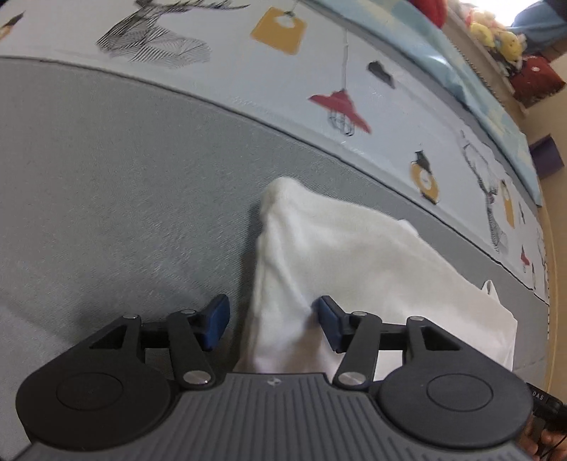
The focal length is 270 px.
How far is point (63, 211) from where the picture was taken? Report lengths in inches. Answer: 5.1 in.
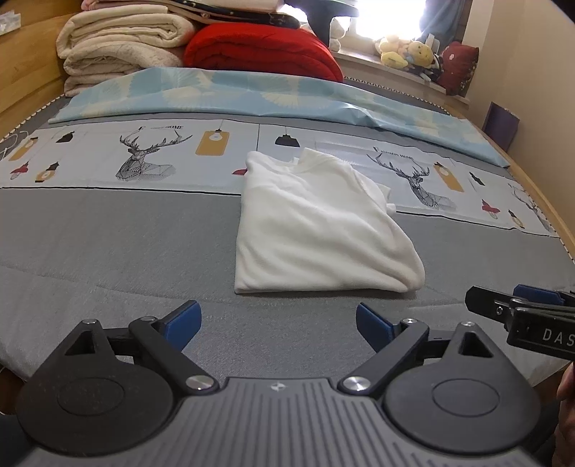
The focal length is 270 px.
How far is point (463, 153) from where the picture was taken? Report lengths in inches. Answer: 31.8 in.
